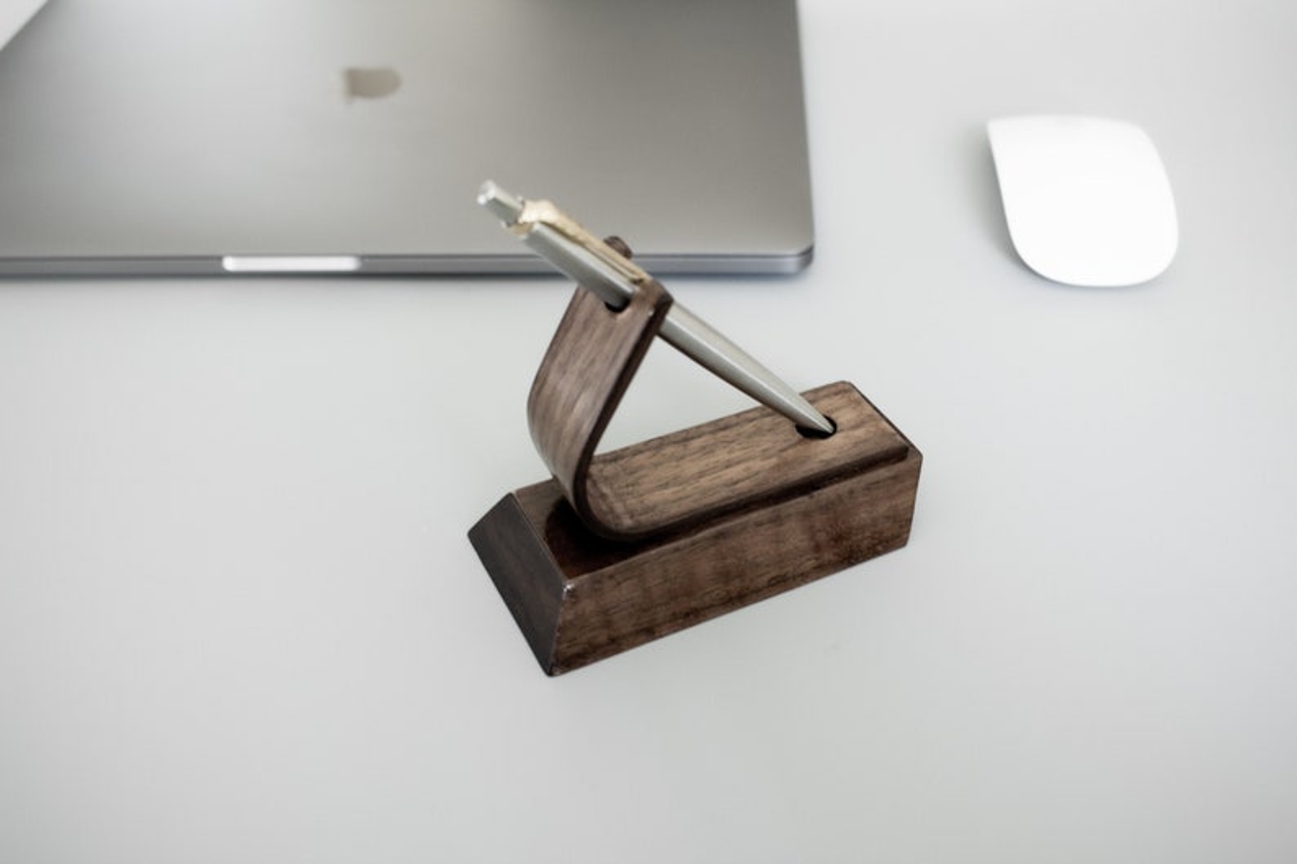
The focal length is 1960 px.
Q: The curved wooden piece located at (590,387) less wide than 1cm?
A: nope
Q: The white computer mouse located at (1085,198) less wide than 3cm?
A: nope
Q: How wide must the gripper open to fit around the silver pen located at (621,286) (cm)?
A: 1cm
